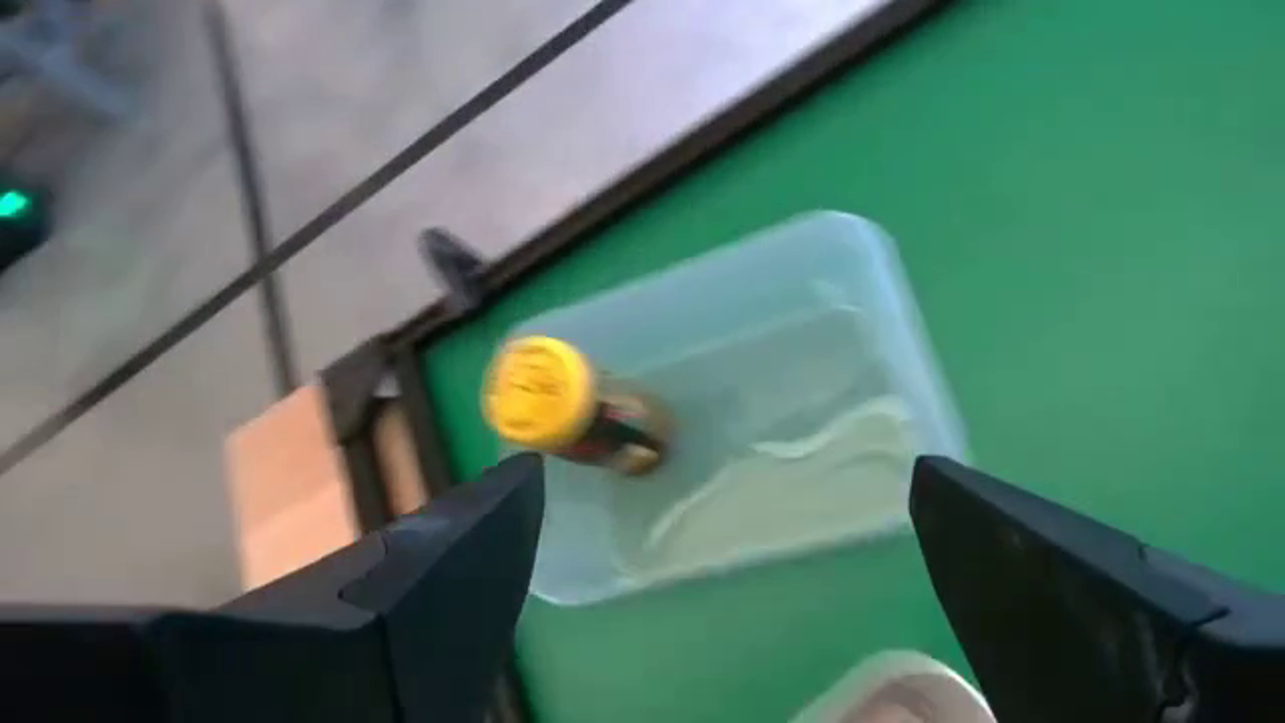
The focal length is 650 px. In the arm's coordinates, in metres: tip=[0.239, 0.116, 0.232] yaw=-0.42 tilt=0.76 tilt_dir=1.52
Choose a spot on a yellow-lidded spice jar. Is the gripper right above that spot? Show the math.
Yellow-lidded spice jar: pixel (565, 410)
Going straight down, the gripper lands at: (829, 561)
Gap right in the image ≈ -0.098 m
Gap up in the image ≈ 0.059 m
Image right, in the arm's axes = (cos(yaw), sin(yaw)) = (cos(-0.42), sin(-0.42)) = (0.913, -0.408)
Image up, in the arm's axes = (-sin(yaw), cos(yaw)) = (0.408, 0.913)
Move = gap right × image right + gap up × image up = -0.098 × (0.913, -0.408) + 0.059 × (0.408, 0.913) = (-0.065, 0.094) m
Target = tip + move = (0.239, 0.116) + (-0.065, 0.094) = (0.174, 0.210) m
Length of the move = √((-0.065)² + 0.094²) = 0.114 m
Lined up (within 0.02 m)? 0.114 ≥ 0.02, so no
